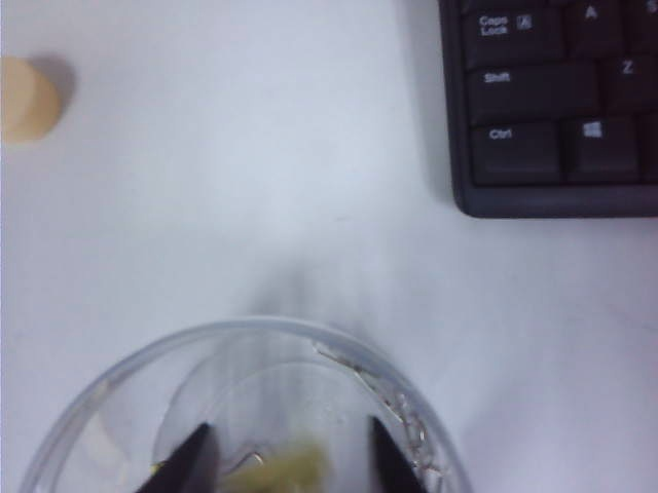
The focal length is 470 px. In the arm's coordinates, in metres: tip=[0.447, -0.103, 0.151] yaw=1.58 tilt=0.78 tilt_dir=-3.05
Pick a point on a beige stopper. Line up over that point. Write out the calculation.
Beige stopper: at (26, 97)
Where the gripper would land: (324, 412)
Error right in the picture ≈ -0.121 m
Error up in the picture ≈ 0.115 m
Picture right, in the arm's axes = (cos(yaw), sin(yaw)) = (cos(1.58), sin(1.58)) = (-0.009, 1.000)
Picture up, in the arm's axes = (-sin(yaw), cos(yaw)) = (-1.000, -0.009)
Move = error right · picture right + error up · picture up = -0.121 · (-0.009, 1.000) + 0.115 · (-1.000, -0.009) = (-0.114, -0.122) m
Goal = tip + move = (0.447, -0.103) + (-0.114, -0.122) = (0.333, -0.225) m
Length of the move = √((-0.114)² + (-0.122)²) = 0.167 m
Lined up to begin with (within 0.02 m)? 0.167 ≥ 0.02, so no
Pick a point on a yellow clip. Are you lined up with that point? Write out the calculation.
Yellow clip: at (295, 467)
Where the gripper would land: (324, 412)
Error right in the picture ≈ -0.009 m
Error up in the picture ≈ -0.018 m
Picture right, in the arm's axes = (cos(yaw), sin(yaw)) = (cos(1.58), sin(1.58)) = (-0.009, 1.000)
Picture up, in the arm's axes = (-sin(yaw), cos(yaw)) = (-1.000, -0.009)
Move = error right · picture right + error up · picture up = -0.009 · (-0.009, 1.000) + (-0.018) · (-1.000, -0.009) = (0.018, -0.009) m
Goal = tip + move = (0.447, -0.103) + (0.018, -0.009) = (0.465, -0.112) m
Length of the move = √(0.018² + (-0.009)²) = 0.02012 m
Lined up (within 0.02 m)? 0.02012 ≥ 0.02, so no
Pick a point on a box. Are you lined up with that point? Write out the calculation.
Box: at (92, 395)
Where the gripper would land: (324, 412)
Error right in the picture ≈ -0.083 m
Error up in the picture ≈ 0.003 m
Picture right, in the arm's axes = (cos(yaw), sin(yaw)) = (cos(1.58), sin(1.58)) = (-0.009, 1.000)
Picture up, in the arm's axes = (-sin(yaw), cos(yaw)) = (-1.000, -0.009)
Move = error right · picture right + error up · picture up = -0.083 · (-0.009, 1.000) + 0.003 · (-1.000, -0.009) = (-0.002, -0.083) m
Goal = tip + move = (0.447, -0.103) + (-0.002, -0.083) = (0.445, -0.186) m
Length of the move = √((-0.002)² + (-0.083)²) = 0.083 m
Lined up (within 0.02 m)? 0.083 ≥ 0.02, so no
